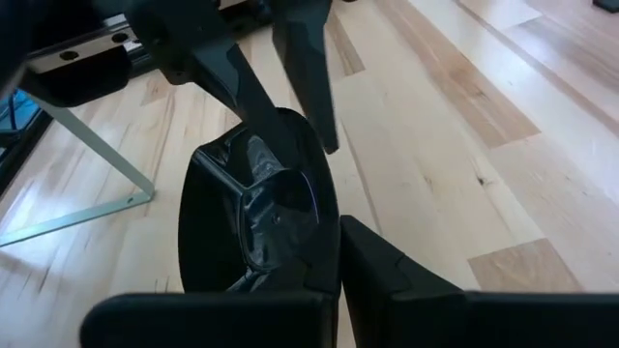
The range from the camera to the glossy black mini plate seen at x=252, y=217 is 132 mm.
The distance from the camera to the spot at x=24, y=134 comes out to 484 mm.
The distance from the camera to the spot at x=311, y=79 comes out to 126 mm.
